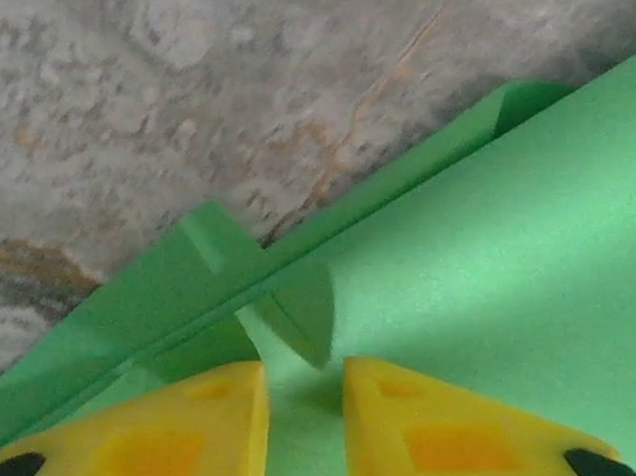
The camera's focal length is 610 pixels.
jaw tip to the thin bright green paper sheet near 583,271 distance - 4.8 centimeters
